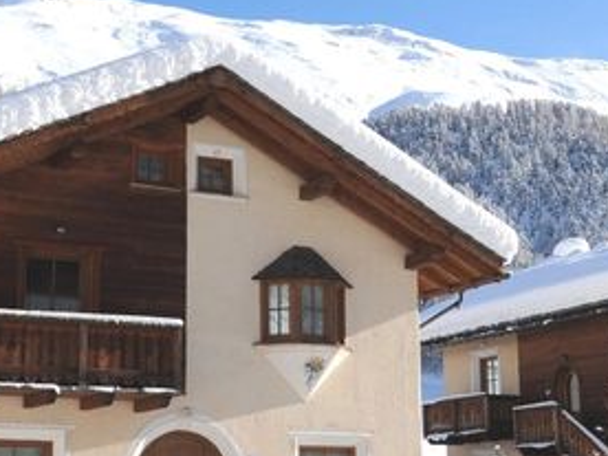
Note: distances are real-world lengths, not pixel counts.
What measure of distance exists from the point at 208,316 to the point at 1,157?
417cm

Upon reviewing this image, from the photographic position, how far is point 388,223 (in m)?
23.3

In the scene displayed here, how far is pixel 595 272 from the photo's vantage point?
32.9 meters

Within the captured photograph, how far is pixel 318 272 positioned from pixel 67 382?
190 inches

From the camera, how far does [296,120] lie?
2193cm

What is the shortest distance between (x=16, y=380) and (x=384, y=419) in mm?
6714

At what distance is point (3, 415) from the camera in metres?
19.6

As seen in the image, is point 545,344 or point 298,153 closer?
point 298,153

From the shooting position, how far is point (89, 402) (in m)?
19.9

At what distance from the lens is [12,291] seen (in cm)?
1997

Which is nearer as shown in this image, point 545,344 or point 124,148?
point 124,148

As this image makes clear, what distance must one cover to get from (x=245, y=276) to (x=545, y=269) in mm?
17613

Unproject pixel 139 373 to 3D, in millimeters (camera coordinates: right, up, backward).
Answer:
(-2397, -2123, -19676)

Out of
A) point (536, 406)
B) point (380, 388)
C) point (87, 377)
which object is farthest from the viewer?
point (536, 406)

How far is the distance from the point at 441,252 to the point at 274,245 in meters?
2.96

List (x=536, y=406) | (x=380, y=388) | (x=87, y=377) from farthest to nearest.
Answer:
(x=536, y=406), (x=380, y=388), (x=87, y=377)

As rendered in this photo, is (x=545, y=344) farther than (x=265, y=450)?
Yes

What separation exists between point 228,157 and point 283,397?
4075 millimetres

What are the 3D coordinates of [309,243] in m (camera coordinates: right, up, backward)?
(0.09, -0.26, -22.69)

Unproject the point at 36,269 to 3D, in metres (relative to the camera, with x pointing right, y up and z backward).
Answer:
(-4.06, -0.63, -20.43)

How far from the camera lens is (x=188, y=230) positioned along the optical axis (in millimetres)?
21692

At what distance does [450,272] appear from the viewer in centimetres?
2506

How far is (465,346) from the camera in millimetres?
38296
